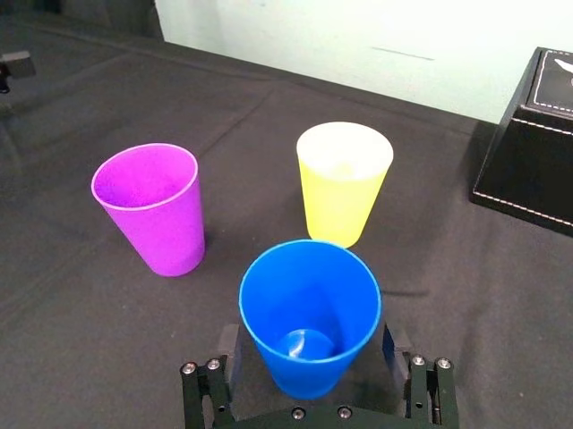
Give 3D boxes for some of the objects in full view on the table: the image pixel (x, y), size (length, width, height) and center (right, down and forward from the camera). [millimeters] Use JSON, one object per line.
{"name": "blue plastic cup", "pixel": [308, 307], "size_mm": [63, 61, 82], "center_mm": [11, 65, 190]}
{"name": "purple plastic cup", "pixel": [151, 192], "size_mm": [64, 62, 83], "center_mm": [-86, 3, 249]}

